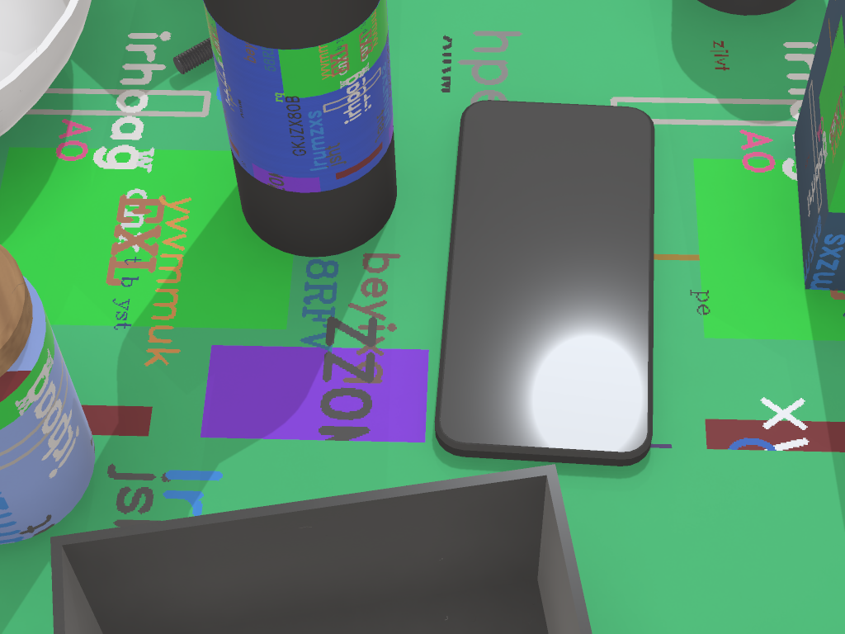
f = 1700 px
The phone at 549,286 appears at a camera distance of 614 millimetres.
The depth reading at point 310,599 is 544 millimetres.
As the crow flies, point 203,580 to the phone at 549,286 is 174 millimetres.
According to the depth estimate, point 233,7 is 527 millimetres from the camera.
